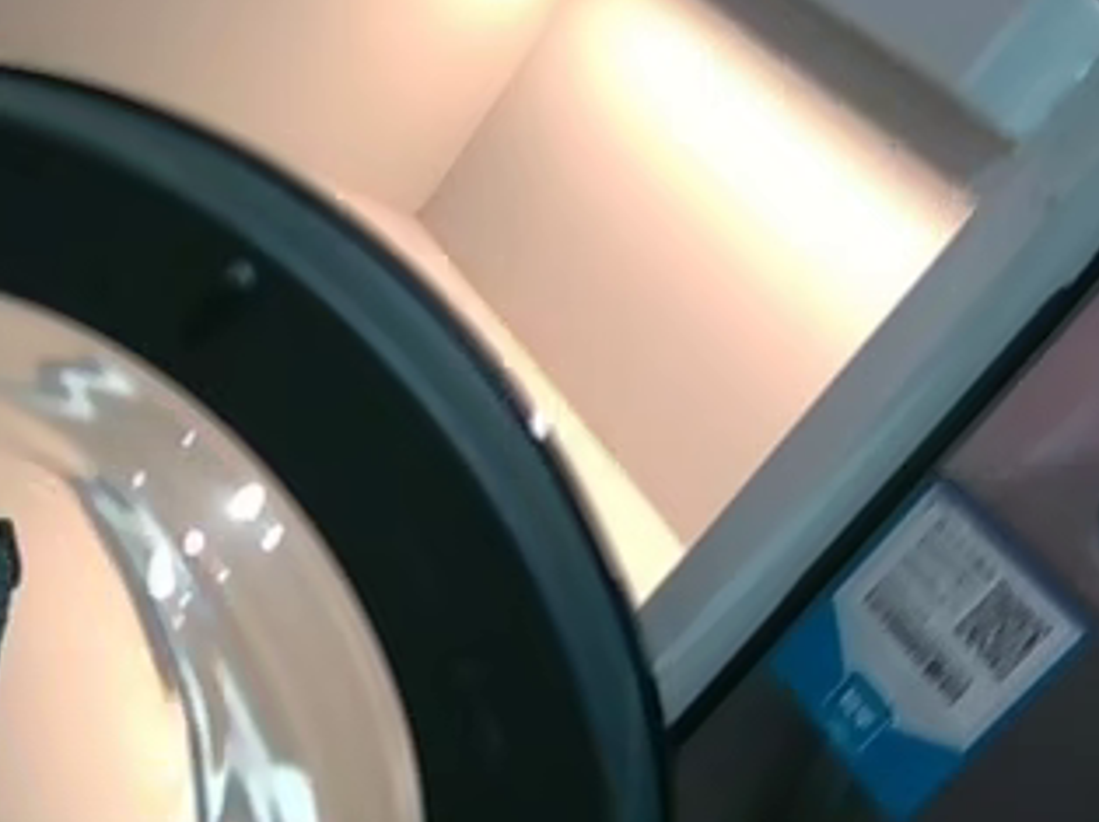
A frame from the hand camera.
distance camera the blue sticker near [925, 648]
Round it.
~37 centimeters.

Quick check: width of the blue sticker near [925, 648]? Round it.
~7 centimeters.

